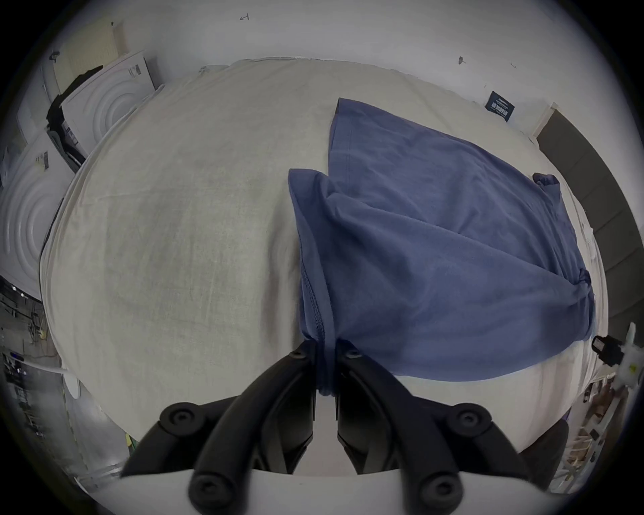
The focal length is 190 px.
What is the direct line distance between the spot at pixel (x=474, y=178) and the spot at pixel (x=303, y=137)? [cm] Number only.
22.9
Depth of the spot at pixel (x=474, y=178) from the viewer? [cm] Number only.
18.7
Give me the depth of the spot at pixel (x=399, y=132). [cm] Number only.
20.6
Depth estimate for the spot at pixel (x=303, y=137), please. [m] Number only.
0.198
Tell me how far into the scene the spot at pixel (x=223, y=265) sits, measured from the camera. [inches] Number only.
5.5
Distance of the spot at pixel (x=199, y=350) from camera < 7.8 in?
yes
